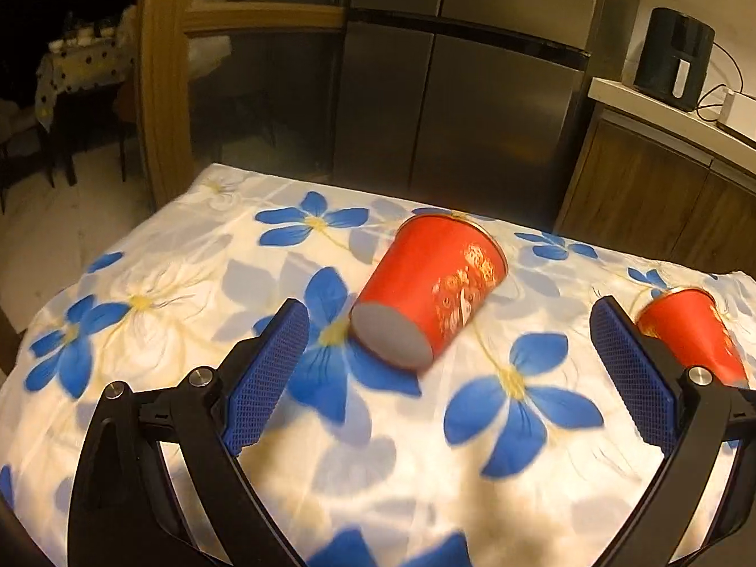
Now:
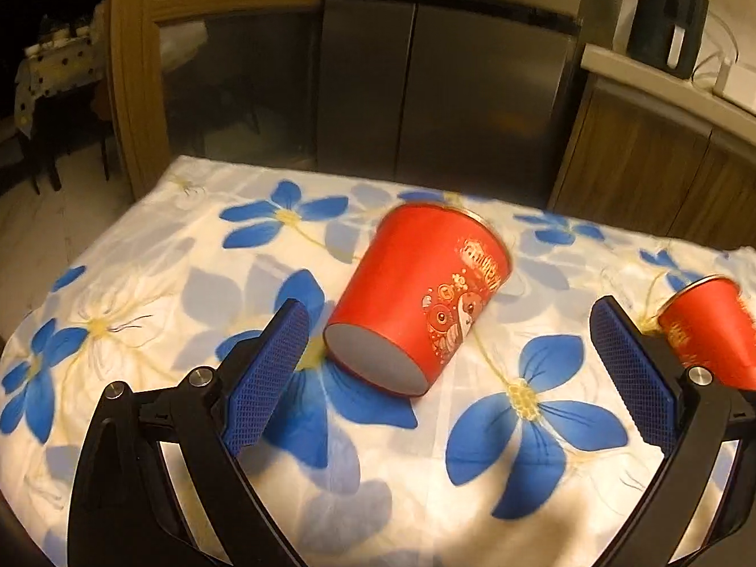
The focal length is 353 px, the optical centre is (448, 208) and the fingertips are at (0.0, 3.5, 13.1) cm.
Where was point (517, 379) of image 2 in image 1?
[508, 365]
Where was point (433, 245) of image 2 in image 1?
[442, 247]
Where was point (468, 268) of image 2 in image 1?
[470, 267]
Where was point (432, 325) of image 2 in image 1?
[439, 308]
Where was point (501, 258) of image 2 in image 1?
[498, 262]
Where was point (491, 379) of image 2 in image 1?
[485, 363]
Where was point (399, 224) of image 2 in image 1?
[414, 231]
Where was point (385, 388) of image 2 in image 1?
[395, 363]
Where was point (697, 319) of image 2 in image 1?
[670, 324]
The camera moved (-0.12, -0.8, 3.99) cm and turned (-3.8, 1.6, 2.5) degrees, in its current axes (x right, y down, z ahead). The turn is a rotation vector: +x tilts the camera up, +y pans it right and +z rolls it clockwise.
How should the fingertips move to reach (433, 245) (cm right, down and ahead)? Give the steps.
Same point in image 1: (442, 247)
Lens distortion: small
With the camera's turn undone = (442, 247) rotated by (3.8, -1.6, -2.5) degrees = (433, 224)
Parallax in y = 224 - 245 = -21 px
Pixels from centre = 224 - 208 = 16 px
Depth = (focal length * move down - pixels from centre * move ahead) / parallax = (353 * (-0.8) - 16 * 3.99) / (-21) = (-282.4 - 63.84) / (-21) = -346.24 / (-21) = 16.5 cm
Right of the camera = (x - centre x) * depth / focal length = (433 - 448) * 16.5 / 353 = -0.7 cm
Down from the camera = (y - centre y) * depth / focal length = (245 - 208) * 16.5 / 353 = 1.7 cm
Offset = (right, down, depth) - fingertips = (-0.7, 1.7, 16.5) - (0.0, 3.5, 13.1) = (-0.7, -1.8, 3.4) cm
Between the fingers? no
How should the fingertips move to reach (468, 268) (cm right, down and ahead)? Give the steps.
Same point in image 1: (470, 267)
Lens distortion: small
With the camera's turn undone = (470, 267) rotated by (3.8, -1.6, -2.5) degrees = (462, 242)
Parallax in y = 242 - 268 = -26 px
Pixels from centre = 242 - 208 = 34 px
Depth = (focal length * move down - pixels from centre * move ahead) / parallax = (353 * (-0.8) - 34 * 3.99) / (-26) = (-282.4 - 135.66) / (-26) = -418.06 / (-26) = 16.1 cm
Right of the camera = (x - centre x) * depth / focal length = (468 - 448) * 16.1 / 353 = 0.9 cm
Down from the camera = (y - centre y) * depth / focal length = (268 - 208) * 16.1 / 353 = 2.7 cm
Offset = (right, down, depth) - fingertips = (0.9, 2.7, 16.1) - (0.0, 3.5, 13.1) = (0.9, -0.8, 3.0) cm
Between the fingers? no
